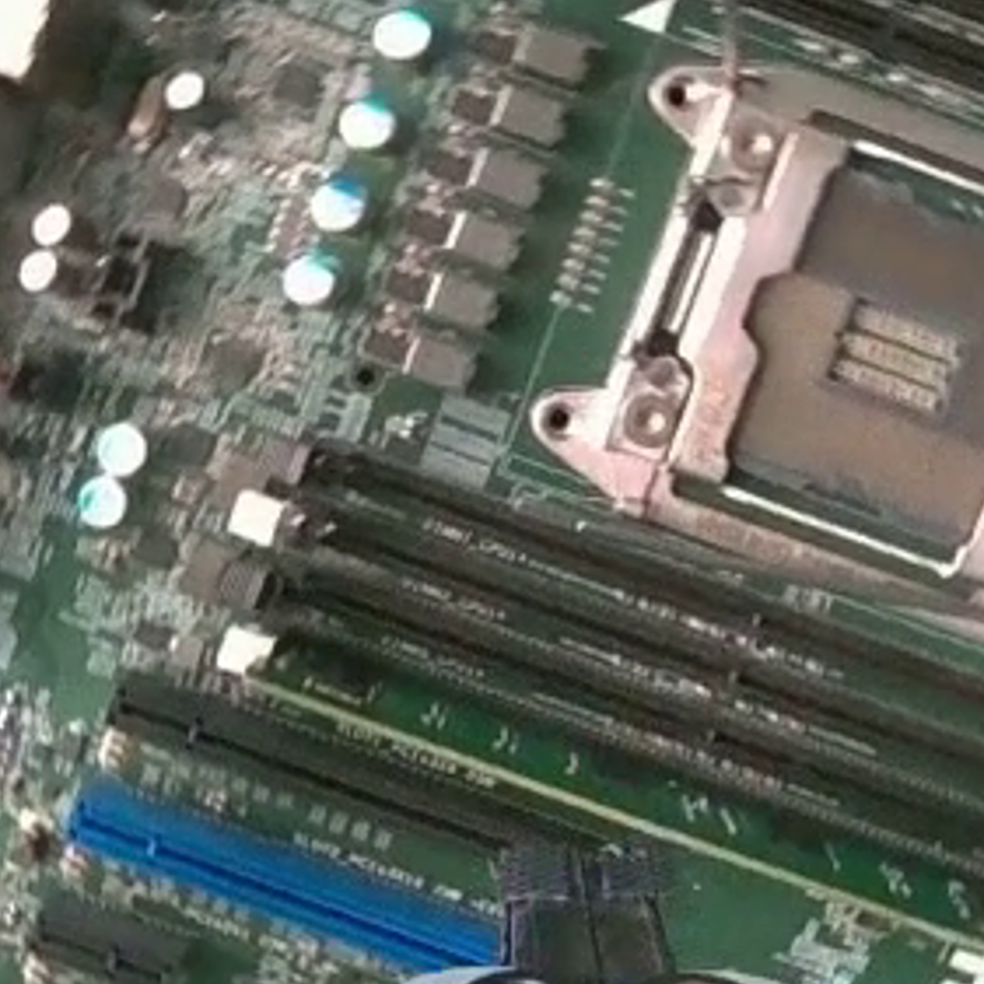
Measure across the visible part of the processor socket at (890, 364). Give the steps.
Real size ≈ 7.7 cm
Edges: (810, 584), (976, 133)
Size in the image = sqrt((976 - 810)^2 + (584 - 133)^2) = 481 px
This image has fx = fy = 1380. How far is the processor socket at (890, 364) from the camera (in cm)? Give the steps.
Depth = focal length * real size / size in the image = 1380 * 7.7 / 481 = 22.1 cm
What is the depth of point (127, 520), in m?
0.230
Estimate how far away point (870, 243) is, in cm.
22.1
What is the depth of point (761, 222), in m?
0.219
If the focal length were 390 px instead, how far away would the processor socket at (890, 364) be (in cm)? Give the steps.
Depth = focal length * real size / size in the image = 390 * 7.7 / 481 = 6.2 cm
